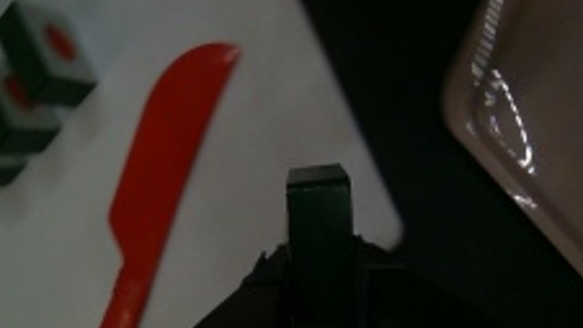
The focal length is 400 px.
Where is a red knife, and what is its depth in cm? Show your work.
Pixel: (161, 184)
Opposite edges: (109, 210), (168, 231)
Size in pixels = sqrt((168 - 109)^2 + (231 - 210)^2) = 63 px
Actual size ≈ 4.0 cm
Distance from the camera = focal length * actual size / size in pixels = 400 * 4.0 / 63 = 25.4 cm
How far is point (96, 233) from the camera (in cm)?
25.1
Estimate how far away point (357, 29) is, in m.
0.213
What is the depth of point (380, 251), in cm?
12.9
